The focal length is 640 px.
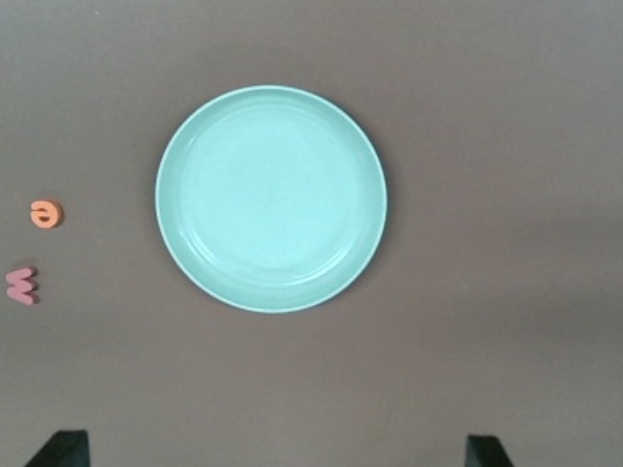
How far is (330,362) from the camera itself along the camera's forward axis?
605 millimetres

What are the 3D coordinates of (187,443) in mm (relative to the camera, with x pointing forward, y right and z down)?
(636, -123, 206)

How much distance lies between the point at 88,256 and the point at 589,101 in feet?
1.526

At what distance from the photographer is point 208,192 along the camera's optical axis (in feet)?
1.849

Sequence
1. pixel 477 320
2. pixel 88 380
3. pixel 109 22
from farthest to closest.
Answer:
pixel 88 380 → pixel 477 320 → pixel 109 22

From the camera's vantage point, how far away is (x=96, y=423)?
636 mm

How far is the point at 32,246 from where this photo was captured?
1.945 feet

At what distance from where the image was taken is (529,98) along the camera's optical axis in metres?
0.534

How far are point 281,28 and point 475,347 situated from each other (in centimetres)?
33.5

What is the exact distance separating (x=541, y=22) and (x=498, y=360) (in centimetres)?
30.4

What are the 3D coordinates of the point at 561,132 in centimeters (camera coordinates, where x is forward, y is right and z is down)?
(54.0, 21.4, -8.6)

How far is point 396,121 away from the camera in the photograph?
1.789ft

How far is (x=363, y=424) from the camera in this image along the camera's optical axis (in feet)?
2.035

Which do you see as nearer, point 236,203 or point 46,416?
point 236,203

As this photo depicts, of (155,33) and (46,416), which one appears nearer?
(155,33)

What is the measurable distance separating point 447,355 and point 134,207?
1.045 ft

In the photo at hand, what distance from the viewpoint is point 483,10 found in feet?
1.702

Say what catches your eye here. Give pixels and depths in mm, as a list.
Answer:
- green plate [272,198]: 564 mm
